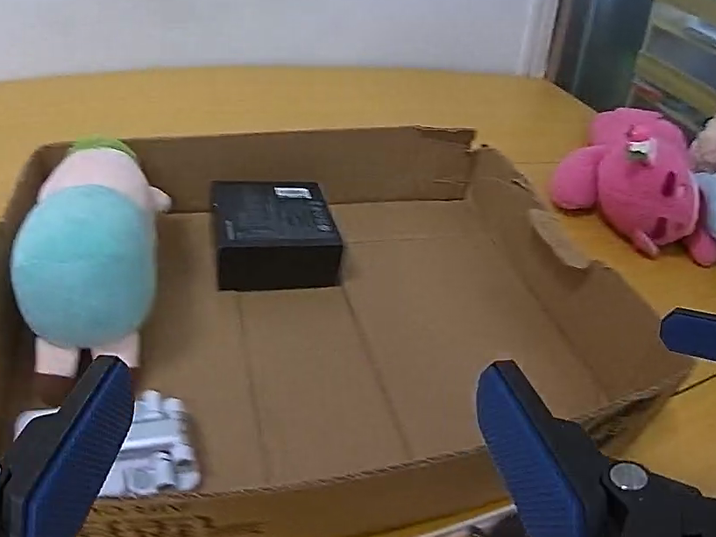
Depth reading at the shallow cardboard box at (589, 301)? I need it in centimetres.
36.0 centimeters
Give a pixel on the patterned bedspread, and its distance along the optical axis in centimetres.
I can't answer that: there isn't a patterned bedspread in the photo.
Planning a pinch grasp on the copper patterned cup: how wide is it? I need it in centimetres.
I can't answer that: there isn't a copper patterned cup in the photo.
need width of the black box
I need it in centimetres.
9.3 centimeters
